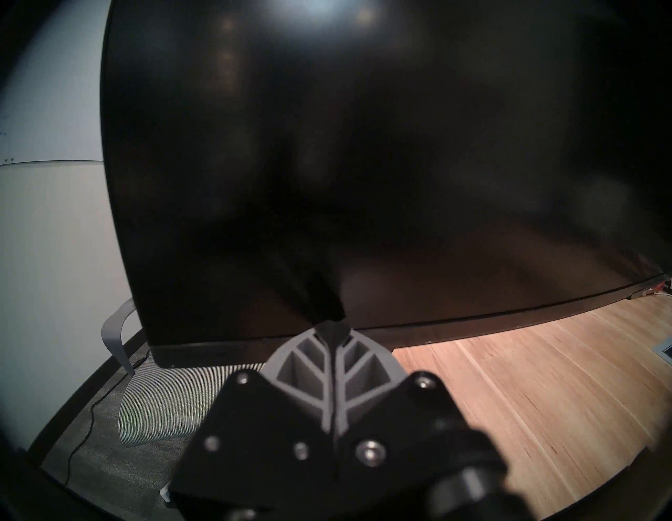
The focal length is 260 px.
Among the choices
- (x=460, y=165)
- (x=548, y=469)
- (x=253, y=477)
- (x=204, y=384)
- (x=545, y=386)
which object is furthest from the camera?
(x=204, y=384)

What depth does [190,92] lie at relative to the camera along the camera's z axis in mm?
78

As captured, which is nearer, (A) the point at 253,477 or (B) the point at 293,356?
(A) the point at 253,477

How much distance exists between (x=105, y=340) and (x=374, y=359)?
2.663 ft

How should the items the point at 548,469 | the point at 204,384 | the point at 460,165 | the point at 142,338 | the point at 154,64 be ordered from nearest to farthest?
the point at 154,64
the point at 460,165
the point at 548,469
the point at 204,384
the point at 142,338

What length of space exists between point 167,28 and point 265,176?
0.210 ft

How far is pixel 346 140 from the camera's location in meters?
0.09

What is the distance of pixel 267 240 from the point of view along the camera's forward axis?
0.337 ft

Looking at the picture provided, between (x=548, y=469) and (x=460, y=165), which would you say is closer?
(x=460, y=165)

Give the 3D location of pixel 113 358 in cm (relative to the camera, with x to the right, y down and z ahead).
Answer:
(-135.4, 60.6, 132.8)

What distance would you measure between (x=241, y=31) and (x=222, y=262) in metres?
0.09

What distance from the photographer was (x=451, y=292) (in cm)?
12.3

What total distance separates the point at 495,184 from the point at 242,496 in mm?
134

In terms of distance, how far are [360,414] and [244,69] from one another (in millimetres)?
115

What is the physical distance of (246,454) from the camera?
0.05 meters

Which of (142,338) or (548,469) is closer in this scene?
(548,469)

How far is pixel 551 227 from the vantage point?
11.8 cm

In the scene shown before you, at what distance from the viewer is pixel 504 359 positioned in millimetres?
427

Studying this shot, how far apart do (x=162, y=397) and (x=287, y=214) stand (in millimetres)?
753

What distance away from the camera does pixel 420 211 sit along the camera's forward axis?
106mm

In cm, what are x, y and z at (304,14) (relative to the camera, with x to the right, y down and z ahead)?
(-1.0, -8.3, 7.3)

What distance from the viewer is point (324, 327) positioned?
0.11 m

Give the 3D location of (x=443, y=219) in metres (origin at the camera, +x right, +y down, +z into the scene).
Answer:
(0.047, -0.017, 0.108)
